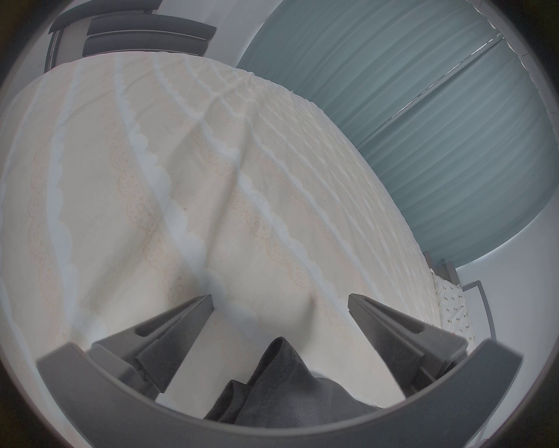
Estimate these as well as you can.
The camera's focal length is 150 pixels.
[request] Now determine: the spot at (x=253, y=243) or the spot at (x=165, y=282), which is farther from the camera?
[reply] spot at (x=253, y=243)
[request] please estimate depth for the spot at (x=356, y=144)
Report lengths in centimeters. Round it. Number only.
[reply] 117
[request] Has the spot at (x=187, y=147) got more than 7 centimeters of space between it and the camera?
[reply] Yes
